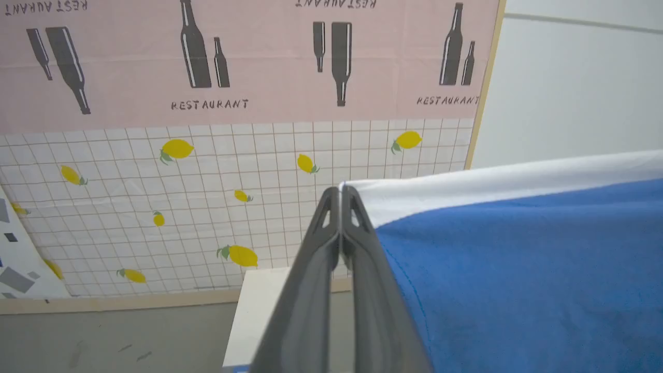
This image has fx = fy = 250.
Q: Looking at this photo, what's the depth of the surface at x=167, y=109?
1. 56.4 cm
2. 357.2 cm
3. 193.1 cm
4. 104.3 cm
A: 1.
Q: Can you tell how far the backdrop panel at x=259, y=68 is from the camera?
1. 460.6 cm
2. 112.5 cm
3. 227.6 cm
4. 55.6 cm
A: 4.
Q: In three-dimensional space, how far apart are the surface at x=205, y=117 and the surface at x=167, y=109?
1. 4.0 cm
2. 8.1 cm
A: 2.
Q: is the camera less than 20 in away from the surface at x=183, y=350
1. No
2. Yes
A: 1.
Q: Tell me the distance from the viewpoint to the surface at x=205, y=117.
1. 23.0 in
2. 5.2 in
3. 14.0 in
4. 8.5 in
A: 1.
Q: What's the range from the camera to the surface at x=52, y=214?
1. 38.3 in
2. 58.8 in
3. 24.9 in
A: 3.
